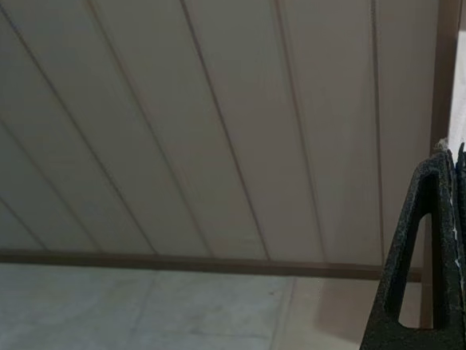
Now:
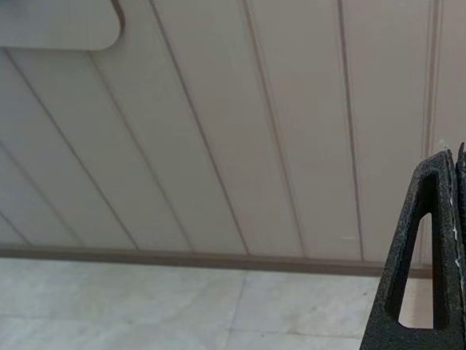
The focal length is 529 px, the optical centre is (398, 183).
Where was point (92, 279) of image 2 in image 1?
[0, 280]
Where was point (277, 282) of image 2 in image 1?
[184, 282]
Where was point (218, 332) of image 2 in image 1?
[120, 332]
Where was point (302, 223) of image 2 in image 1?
[200, 222]
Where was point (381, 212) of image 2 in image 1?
[275, 212]
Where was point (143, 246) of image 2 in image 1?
[49, 246]
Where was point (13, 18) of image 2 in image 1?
out of view
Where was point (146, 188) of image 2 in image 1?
[38, 188]
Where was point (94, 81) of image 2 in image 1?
out of view
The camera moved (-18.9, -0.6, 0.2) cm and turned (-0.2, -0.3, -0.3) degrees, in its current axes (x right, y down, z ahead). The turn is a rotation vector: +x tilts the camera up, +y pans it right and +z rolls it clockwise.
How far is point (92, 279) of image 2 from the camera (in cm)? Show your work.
In image 1: (0, 280)
Lens distortion: small
Without the rotation = (0, 280) rotated by (0.2, 0.3, 0.3) degrees = (4, 276)
Disparity in x = 4 - 92 = -88 px
Pixels from centre = 4 - 398 = -394 px
Depth = (focal length × move right - pixels from centre × move ahead) / disparity = (529 × (-18.9) - (-394) × 0.2) / (-88) = (-9998.1 - (-78.8)) / (-88) = -9919.3 / (-88) = 112.7 cm
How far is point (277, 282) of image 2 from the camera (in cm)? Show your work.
In image 1: (184, 282)
Lens distortion: small
Without the rotation = (184, 282) rotated by (0.2, 0.3, 0.3) degrees = (187, 279)
Disparity in x = 187 - 277 = -90 px
Pixels from centre = 187 - 398 = -211 px
Depth = (focal length × move right - pixels from centre × move ahead) / disparity = (529 × (-18.9) - (-211) × 0.2) / (-90) = (-9998.1 - (-42.2)) / (-90) = -9955.9 / (-90) = 110.6 cm
